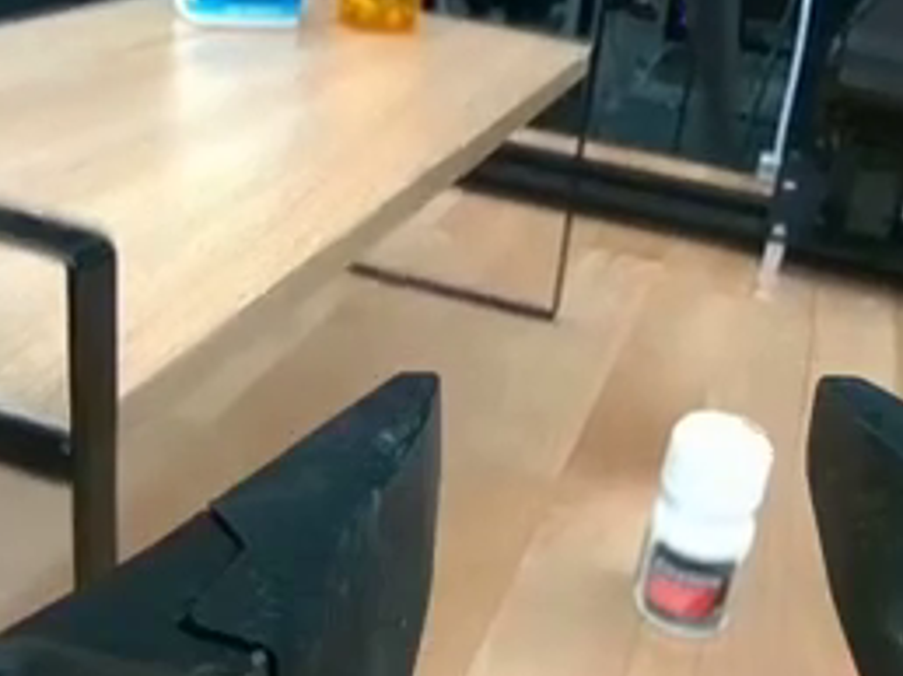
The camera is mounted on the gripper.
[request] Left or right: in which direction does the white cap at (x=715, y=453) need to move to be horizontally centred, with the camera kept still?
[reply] left
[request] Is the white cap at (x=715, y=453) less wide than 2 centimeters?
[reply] no
